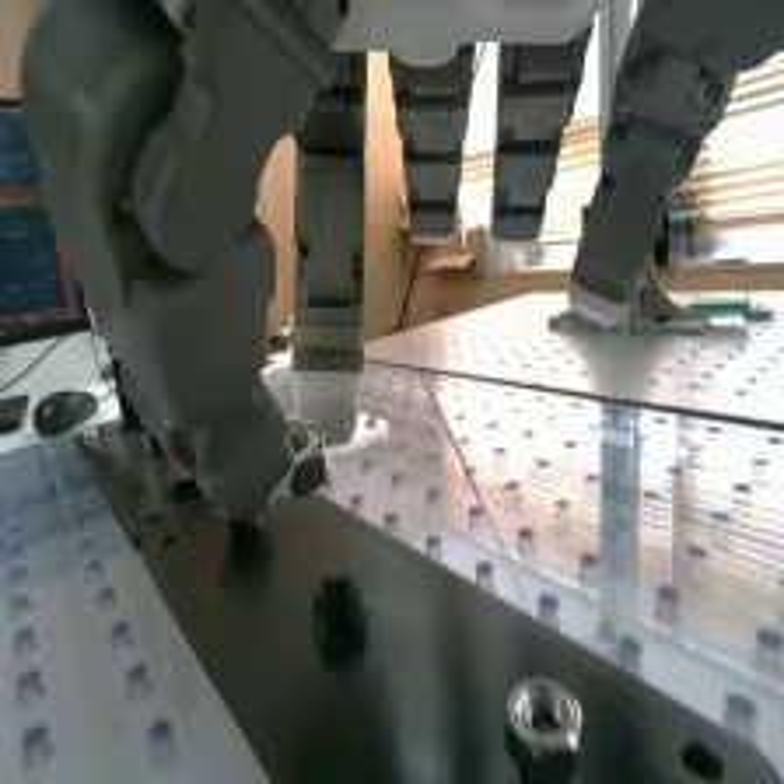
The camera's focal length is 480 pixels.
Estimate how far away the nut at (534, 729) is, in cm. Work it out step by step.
Real size ≈ 1.2 cm
Edge pixels: (505, 729), (579, 729)
Size in the image = 579 - 505 = 74 px
Depth = focal length * real size / size in the image = 480 * 1.2 / 74 = 7.8 cm
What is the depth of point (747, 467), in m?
0.20
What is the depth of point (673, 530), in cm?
16.6
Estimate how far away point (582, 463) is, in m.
0.22
